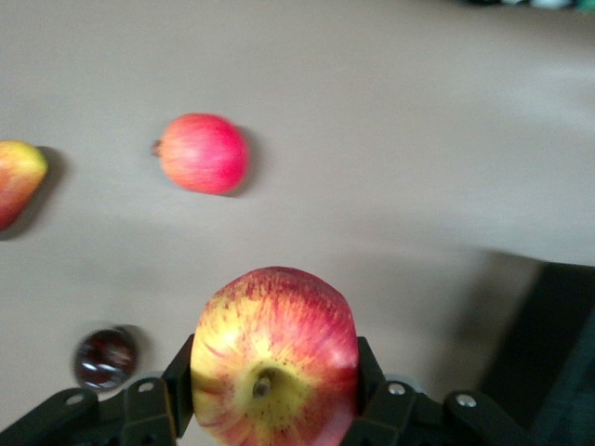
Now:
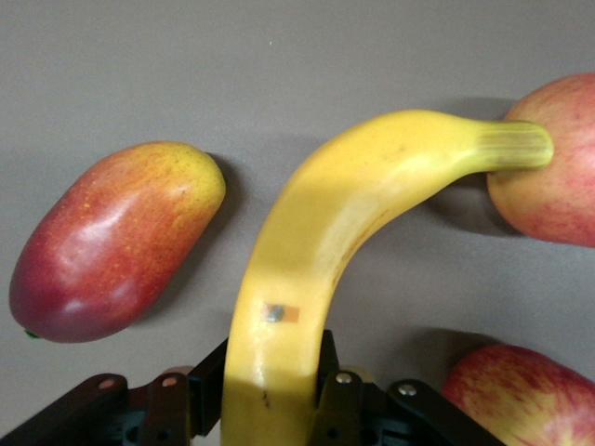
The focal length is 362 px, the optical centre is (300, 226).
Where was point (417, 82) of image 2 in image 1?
[153, 109]
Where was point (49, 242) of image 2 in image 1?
out of view
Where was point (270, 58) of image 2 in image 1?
[76, 95]
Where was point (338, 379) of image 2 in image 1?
on the gripper
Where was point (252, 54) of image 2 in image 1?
[67, 92]
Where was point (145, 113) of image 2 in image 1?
[10, 123]
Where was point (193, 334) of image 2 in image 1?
[39, 244]
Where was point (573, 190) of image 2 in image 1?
[170, 164]
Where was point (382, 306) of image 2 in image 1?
[137, 229]
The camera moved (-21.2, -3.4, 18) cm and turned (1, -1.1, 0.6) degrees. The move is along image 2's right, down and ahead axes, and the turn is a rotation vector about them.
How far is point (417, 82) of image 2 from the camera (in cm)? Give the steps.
Same point in image 1: (153, 109)
Lens distortion: small
Without the rotation = (153, 109) rotated by (-1, 1.1, -0.6) degrees = (161, 118)
Shift in x = 161 - 417 = -256 px
Pixels from centre = 161 - 300 = -139 px
Depth = (focal length · move right - pixels from centre · move ahead) / shift = (362 · (-21.2) - (-139) · 18) / (-256) = (-7674.4 - (-2502)) / (-256) = -5172.4 / (-256) = 20.2 cm
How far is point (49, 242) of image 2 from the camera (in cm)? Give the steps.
Same point in image 1: out of view, so can't triangulate
Estimated depth ≈ 15.4 cm
